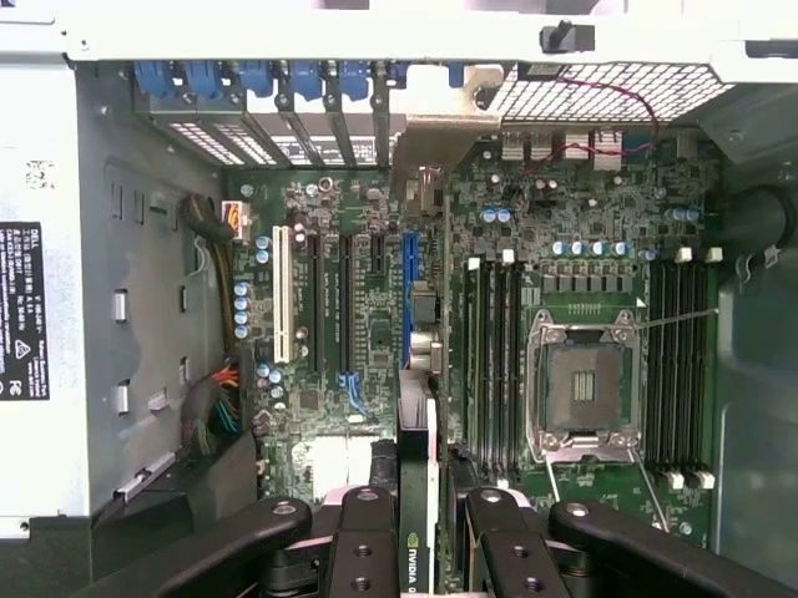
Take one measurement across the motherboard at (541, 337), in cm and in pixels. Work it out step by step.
Real span ≈ 31.7 cm
Edge pixels: (235, 327), (714, 343)
Apparent span = sqrt((714 - 235)^2 + (343 - 327)^2) = 479 px
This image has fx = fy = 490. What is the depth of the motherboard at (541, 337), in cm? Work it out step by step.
Distance from the camera = focal length * real span / apparent span = 490 * 31.7 / 479 = 32.4 cm
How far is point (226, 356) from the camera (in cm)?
30.1
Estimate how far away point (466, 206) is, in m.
0.32
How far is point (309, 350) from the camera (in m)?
0.32
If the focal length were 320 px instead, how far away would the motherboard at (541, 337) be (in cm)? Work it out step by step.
Distance from the camera = focal length * real span / apparent span = 320 * 31.7 / 479 = 21.2 cm
